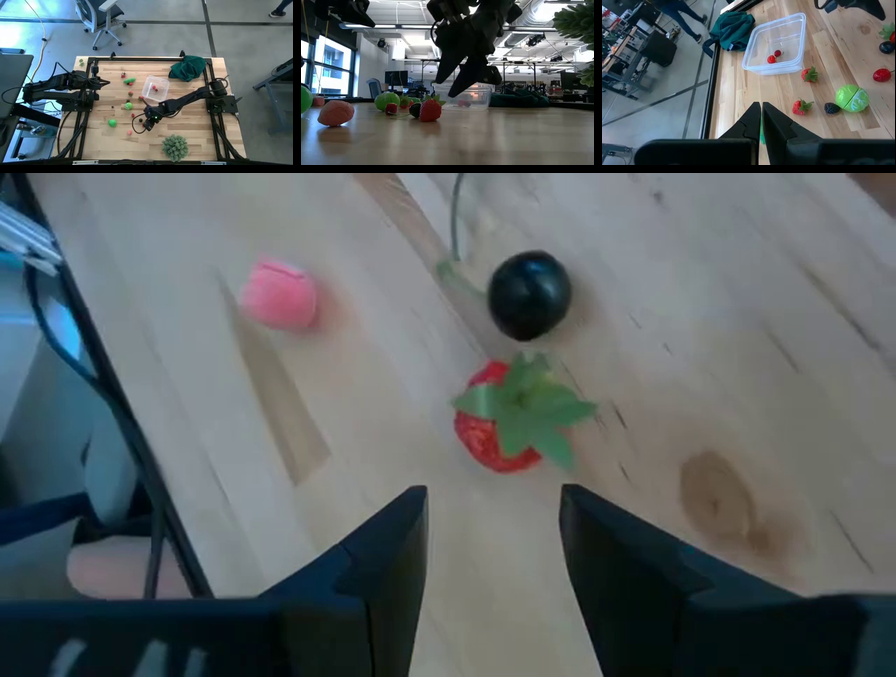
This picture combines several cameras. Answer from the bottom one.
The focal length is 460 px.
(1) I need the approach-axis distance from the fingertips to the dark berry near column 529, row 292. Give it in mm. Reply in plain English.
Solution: 31 millimeters more.
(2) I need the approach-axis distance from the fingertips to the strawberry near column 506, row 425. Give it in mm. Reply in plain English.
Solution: 25 millimeters more.
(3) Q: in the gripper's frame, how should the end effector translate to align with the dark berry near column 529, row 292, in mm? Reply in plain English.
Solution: Shift 9 millimeters right and 47 millimeters up.
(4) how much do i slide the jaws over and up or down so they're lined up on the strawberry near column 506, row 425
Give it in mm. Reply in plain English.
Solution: Adjust 4 millimeters right and 11 millimeters up.
